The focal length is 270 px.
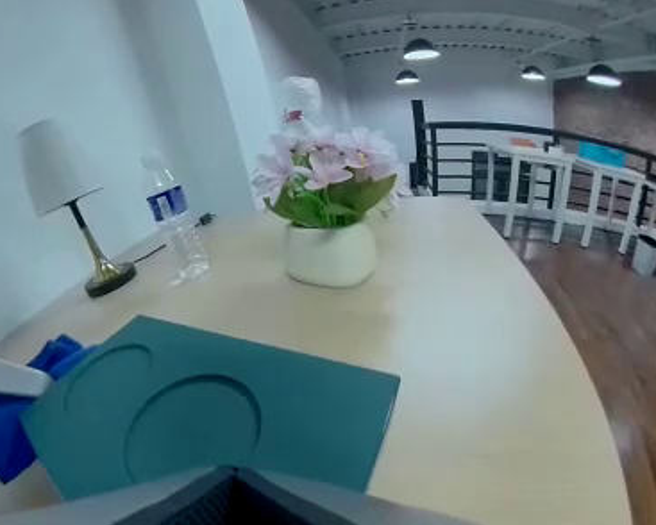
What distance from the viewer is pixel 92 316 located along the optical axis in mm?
368

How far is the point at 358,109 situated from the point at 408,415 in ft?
18.368

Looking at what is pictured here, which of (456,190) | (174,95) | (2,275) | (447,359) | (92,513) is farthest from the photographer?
(456,190)

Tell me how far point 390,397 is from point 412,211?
0.566 m

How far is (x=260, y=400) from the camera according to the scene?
0.123 metres

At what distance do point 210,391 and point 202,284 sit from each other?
1.083 feet

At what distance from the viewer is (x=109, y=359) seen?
149 mm

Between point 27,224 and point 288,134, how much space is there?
72.3 centimetres

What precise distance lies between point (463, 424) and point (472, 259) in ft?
0.945

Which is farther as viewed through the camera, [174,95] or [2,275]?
[174,95]

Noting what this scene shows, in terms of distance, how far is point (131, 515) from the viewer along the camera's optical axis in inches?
1.51

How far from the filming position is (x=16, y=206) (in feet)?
1.369

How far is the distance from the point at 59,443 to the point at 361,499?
0.177 metres

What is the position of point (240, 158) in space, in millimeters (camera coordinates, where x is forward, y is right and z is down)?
(1112, -343, -454)

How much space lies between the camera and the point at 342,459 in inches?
4.15

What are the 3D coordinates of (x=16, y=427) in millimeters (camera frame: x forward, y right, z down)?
(89, -234, 116)

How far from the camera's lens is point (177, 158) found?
1054 mm

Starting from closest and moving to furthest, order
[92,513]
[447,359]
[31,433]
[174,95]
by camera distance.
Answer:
[92,513], [31,433], [447,359], [174,95]

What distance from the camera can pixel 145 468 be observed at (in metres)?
0.088

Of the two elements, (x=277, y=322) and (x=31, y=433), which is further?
(x=277, y=322)

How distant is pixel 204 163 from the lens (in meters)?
1.131

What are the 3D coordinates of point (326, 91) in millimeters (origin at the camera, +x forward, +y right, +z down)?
(4190, 98, -2658)

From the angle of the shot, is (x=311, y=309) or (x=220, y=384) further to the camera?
(x=311, y=309)
